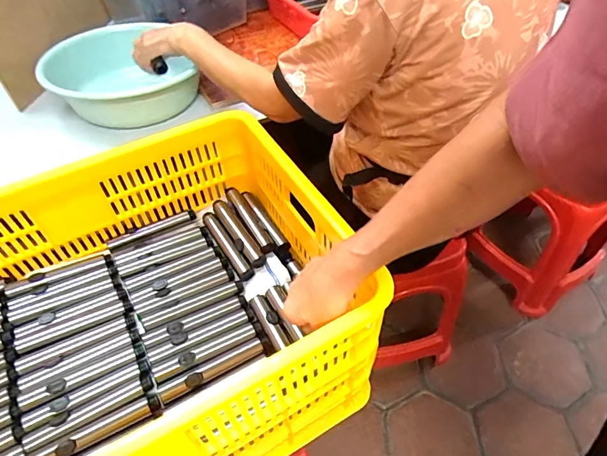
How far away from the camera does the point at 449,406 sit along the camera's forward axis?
1083 millimetres

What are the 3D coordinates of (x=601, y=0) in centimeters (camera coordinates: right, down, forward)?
(13.0, -9.9, 18.5)

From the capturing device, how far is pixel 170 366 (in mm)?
544

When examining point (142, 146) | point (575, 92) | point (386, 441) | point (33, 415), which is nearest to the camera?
point (575, 92)

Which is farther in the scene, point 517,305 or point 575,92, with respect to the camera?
point 517,305

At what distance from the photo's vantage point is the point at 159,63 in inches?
30.22

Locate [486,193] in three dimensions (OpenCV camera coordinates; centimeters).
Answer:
(15.2, -2.9, 35.4)

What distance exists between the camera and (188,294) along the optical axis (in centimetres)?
62.8

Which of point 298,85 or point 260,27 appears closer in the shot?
point 298,85

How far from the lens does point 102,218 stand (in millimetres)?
683

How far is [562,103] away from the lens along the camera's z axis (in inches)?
8.86

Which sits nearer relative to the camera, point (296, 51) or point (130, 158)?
point (296, 51)

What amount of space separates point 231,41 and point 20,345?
2.545ft

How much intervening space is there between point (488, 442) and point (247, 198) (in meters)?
0.833

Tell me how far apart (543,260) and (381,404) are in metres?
0.591

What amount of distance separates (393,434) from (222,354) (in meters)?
0.662

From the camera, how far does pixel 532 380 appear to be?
112.6cm

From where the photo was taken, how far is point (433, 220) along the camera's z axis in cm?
37.9

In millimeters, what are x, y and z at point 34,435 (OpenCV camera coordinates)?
(-314, 243, 496)

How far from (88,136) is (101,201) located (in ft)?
0.833

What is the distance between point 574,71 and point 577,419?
1141 mm

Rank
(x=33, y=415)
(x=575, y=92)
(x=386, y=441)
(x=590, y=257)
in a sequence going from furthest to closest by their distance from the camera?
(x=590, y=257)
(x=386, y=441)
(x=33, y=415)
(x=575, y=92)

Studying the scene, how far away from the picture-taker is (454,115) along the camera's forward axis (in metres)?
0.549
